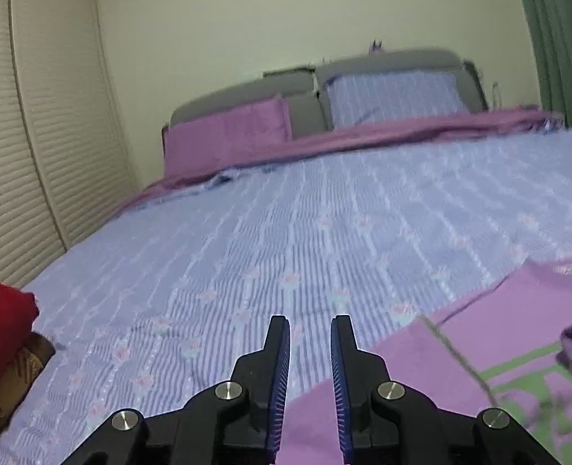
Of the purple sweatshirt @ (509, 396) and the bed @ (316, 218), the more distant from the viewpoint is the bed.
Of the spot at (536, 4) and the spot at (177, 333), the more distant from the viewpoint is the spot at (536, 4).
Of the spot at (549, 191) and the spot at (536, 220), the more distant from the viewpoint is the spot at (549, 191).
Of the spot at (318, 236) and the spot at (466, 155), the more distant from the viewpoint is the spot at (466, 155).
The camera is separated from the spot at (470, 265) by 0.34 metres.
Measured point to point, the purple sweatshirt @ (509, 396) and the spot at (470, 265) are 0.18 metres apart.
